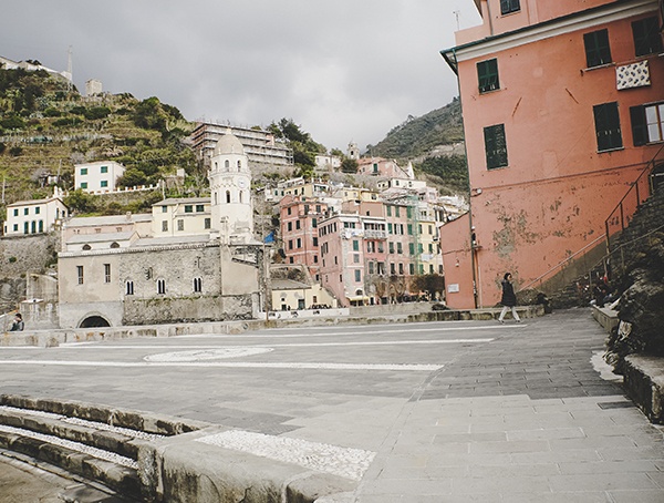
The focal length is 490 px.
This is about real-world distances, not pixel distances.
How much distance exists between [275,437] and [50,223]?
7528 cm

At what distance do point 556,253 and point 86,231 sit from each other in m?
58.4

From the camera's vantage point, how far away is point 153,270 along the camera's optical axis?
5162 centimetres

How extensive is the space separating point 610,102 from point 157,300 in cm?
4444

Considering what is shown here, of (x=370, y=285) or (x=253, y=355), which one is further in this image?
(x=370, y=285)

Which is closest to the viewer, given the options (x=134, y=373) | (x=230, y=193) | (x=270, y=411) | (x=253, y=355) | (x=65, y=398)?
(x=270, y=411)

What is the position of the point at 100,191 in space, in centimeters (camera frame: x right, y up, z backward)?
(-3726, 969, -7906)

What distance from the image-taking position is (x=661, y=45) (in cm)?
1775

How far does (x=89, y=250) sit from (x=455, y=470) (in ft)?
185

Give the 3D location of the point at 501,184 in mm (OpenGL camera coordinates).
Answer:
(6933, 2733, -20078)

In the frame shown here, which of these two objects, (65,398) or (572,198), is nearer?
(65,398)

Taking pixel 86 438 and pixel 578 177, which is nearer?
pixel 86 438

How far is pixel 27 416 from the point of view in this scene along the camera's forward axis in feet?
18.3

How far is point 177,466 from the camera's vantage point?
3.15 metres

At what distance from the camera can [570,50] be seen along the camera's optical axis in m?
19.4

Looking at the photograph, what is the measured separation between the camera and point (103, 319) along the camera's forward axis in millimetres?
51969

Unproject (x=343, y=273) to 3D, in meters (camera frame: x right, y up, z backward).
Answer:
(1.45, -2.68, -61.19)

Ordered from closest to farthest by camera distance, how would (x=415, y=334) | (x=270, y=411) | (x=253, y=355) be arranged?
(x=270, y=411)
(x=253, y=355)
(x=415, y=334)

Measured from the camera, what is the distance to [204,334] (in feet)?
63.6

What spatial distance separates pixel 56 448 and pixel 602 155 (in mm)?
19342

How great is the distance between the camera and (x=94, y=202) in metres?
74.8

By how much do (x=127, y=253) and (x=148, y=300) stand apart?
221 inches

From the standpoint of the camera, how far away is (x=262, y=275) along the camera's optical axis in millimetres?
52531
